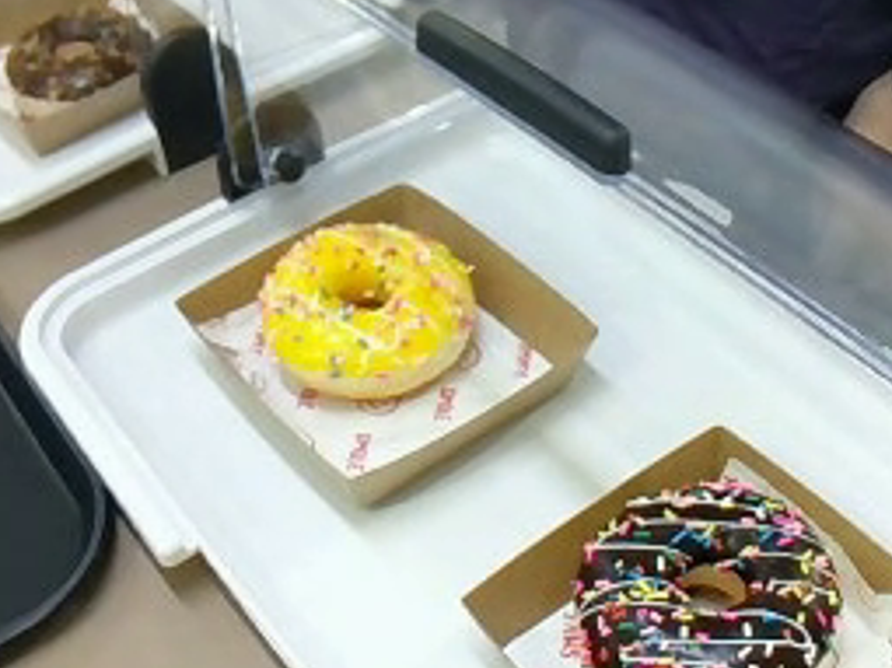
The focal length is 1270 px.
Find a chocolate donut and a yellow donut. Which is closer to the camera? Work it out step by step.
Chocolate donut: at (704, 592), depth ≈ 41.1 cm
Yellow donut: at (365, 309), depth ≈ 53.1 cm
Depths: 41.1 < 53.1
Answer: chocolate donut
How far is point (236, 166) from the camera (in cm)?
58.1
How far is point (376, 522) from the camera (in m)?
0.482
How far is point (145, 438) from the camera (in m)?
0.518
